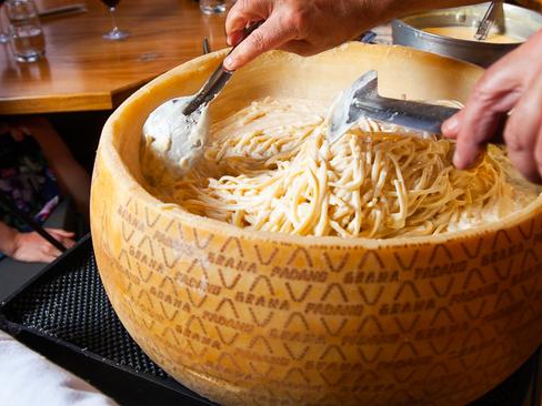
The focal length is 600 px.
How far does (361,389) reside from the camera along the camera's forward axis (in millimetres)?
626

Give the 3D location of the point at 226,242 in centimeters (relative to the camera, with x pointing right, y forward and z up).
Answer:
(-4, 58, -4)

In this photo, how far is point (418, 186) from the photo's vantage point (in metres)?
0.79

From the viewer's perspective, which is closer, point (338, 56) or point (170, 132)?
point (170, 132)

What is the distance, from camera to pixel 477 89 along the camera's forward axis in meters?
0.54

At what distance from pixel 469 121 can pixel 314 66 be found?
0.54 m

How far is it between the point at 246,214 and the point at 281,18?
0.35 m

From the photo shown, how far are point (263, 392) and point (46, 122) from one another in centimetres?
172

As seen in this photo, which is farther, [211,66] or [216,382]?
[211,66]

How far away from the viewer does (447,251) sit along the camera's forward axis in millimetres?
572

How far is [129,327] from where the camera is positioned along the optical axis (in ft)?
2.41

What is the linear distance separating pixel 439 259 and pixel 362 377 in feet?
0.49

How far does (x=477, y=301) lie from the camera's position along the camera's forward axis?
1.96 feet

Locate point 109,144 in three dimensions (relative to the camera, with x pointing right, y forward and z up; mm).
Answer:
(-203, 757, 73)

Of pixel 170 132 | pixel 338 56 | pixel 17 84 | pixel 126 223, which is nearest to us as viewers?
pixel 126 223

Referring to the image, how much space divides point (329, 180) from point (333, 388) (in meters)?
0.27

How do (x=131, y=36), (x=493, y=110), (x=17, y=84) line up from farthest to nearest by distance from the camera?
(x=131, y=36), (x=17, y=84), (x=493, y=110)

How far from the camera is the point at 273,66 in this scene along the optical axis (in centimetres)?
109

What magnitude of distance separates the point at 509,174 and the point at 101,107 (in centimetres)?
129

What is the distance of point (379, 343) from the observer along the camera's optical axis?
0.59 m

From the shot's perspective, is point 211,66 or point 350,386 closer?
point 350,386

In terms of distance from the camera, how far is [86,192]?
7.08 ft

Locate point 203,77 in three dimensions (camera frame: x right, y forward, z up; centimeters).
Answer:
(-11, 99, 21)
